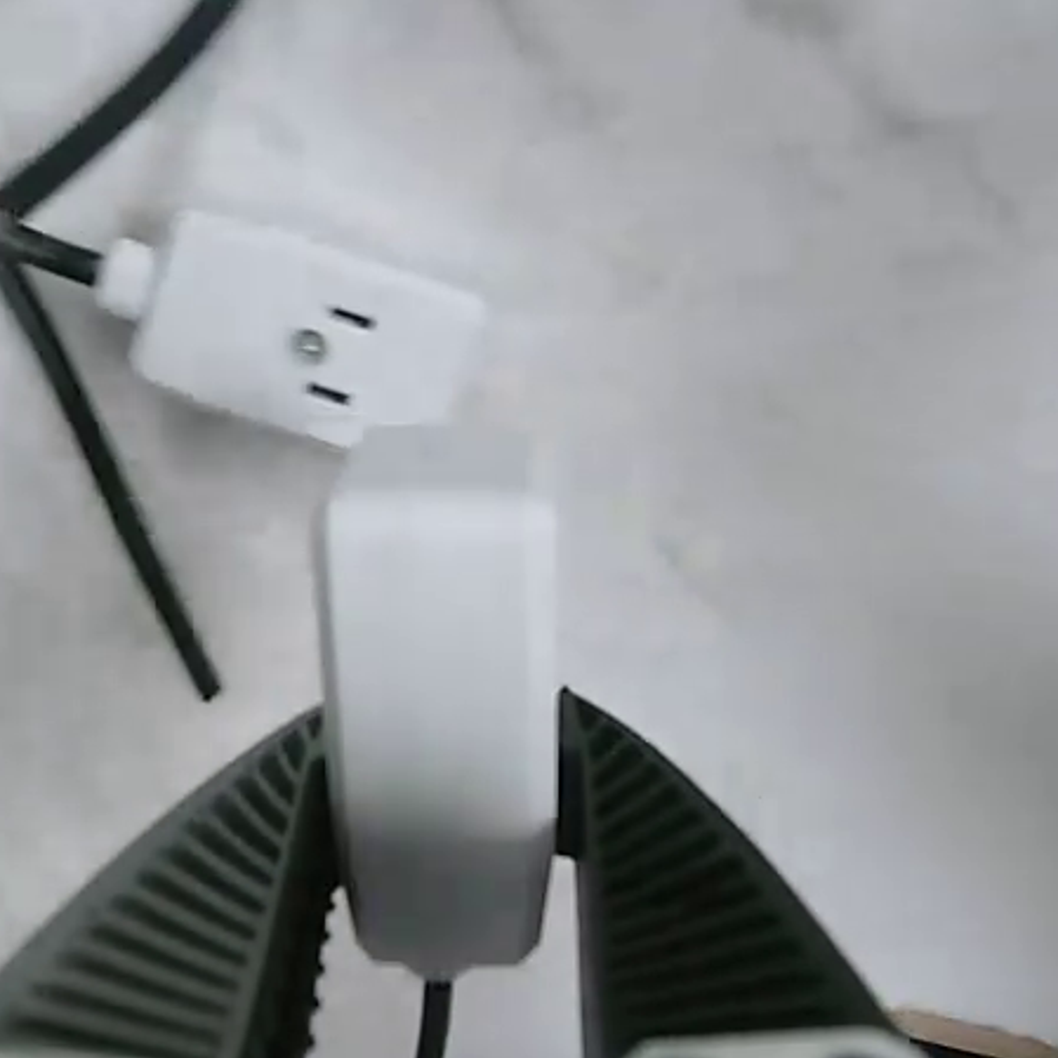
object width the white outlet @ column 276, row 328: 27 millimeters.
length of the white outlet @ column 276, row 328: 47 millimeters.
the white outlet @ column 276, row 328 depth: 157 millimeters.
